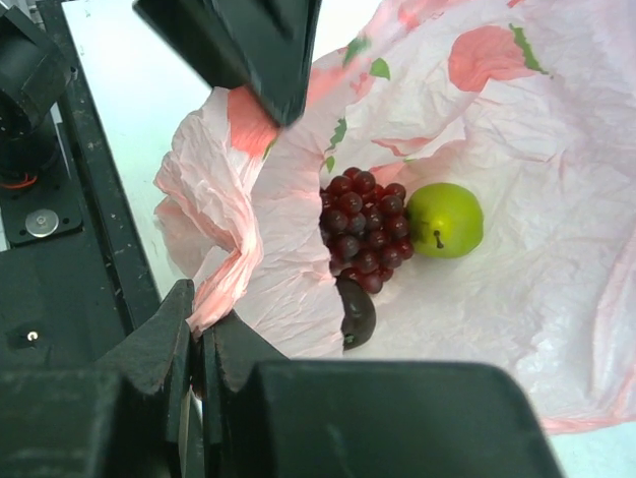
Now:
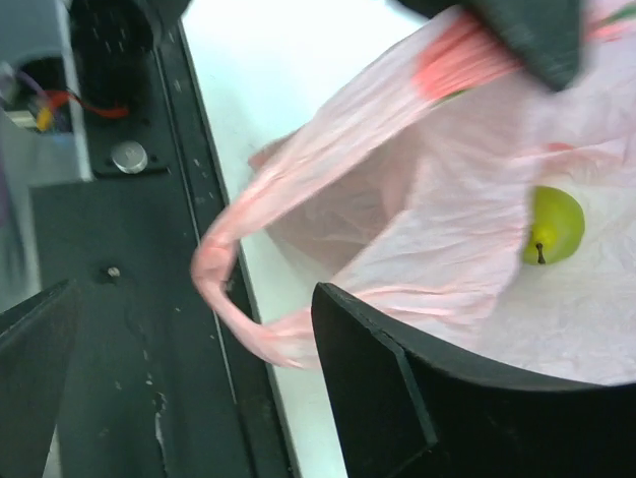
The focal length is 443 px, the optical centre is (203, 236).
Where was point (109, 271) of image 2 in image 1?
[28, 335]
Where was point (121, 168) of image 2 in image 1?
[34, 234]
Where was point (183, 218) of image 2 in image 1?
[99, 272]
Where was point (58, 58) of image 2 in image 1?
out of view
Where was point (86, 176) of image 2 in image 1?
[3, 247]
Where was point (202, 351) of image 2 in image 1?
hidden
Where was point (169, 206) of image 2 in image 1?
[83, 264]
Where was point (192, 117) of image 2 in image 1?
[102, 175]
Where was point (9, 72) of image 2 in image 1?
out of view
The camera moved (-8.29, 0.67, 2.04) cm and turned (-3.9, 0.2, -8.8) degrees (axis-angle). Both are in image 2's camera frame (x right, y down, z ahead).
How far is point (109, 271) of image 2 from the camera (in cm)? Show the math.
In image 1: (28, 335)
Lens distortion: small
Corrected for the turn = (28, 335) rotated by (3.9, -0.2, 8.8) degrees = (17, 276)
Parallax in x = 17 − 109 = -92 px
Pixels from centre = 17 − 203 = -186 px
Depth = (focal length × move right − pixels from centre × move ahead) ÷ parallax = (443 × (-8.29) − (-186) × 2.04) ÷ (-92) = (-3672.47 − (-379.44)) ÷ (-92) = -3293.03 ÷ (-92) = 35.8 cm
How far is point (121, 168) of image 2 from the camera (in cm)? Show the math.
In image 1: (34, 234)
Lens distortion: small
Corrected for the turn = (34, 234) rotated by (3.9, -0.2, 8.8) degrees = (36, 178)
Parallax in x = 36 − 121 = -85 px
Pixels from centre = 36 − 203 = -167 px
Depth = (focal length × move right − pixels from centre × move ahead) ÷ parallax = (443 × (-8.29) − (-167) × 2.04) ÷ (-85) = (-3672.47 − (-340.68)) ÷ (-85) = -3331.79 ÷ (-85) = 39.2 cm
